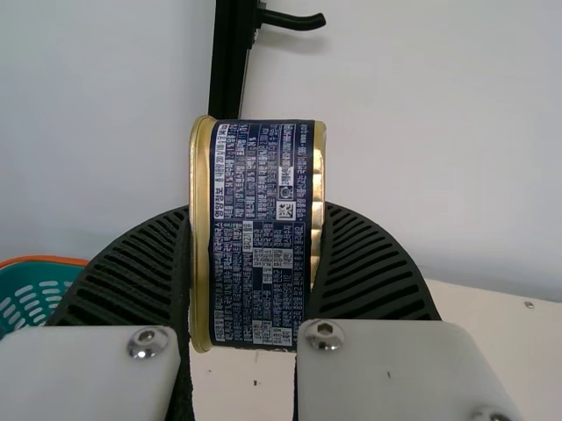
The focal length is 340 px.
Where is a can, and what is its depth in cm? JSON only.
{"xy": [256, 170], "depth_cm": 11.5}
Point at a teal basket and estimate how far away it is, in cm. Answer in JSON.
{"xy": [33, 287], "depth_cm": 55.1}
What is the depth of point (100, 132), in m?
0.52
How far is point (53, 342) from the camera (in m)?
0.07
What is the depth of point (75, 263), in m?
0.56
